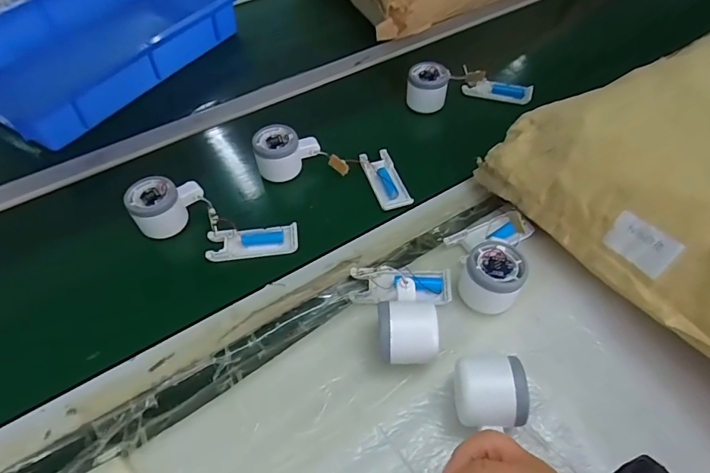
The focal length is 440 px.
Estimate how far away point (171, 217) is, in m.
0.50
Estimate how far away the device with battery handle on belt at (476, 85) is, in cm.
67.2
